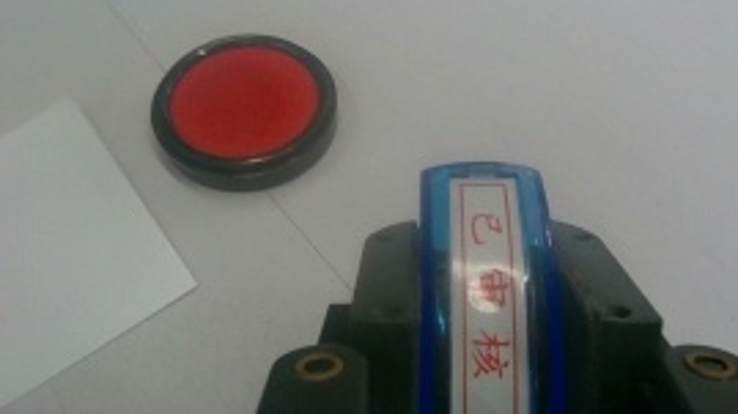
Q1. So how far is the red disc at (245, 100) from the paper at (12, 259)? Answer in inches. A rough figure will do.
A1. Roughly 4 in.

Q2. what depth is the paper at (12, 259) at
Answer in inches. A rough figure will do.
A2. Maybe 8 in.

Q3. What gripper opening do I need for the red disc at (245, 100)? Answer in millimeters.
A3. Just about 54 mm.

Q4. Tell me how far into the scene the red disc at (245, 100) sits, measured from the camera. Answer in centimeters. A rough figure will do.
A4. I'd estimate 23 cm.

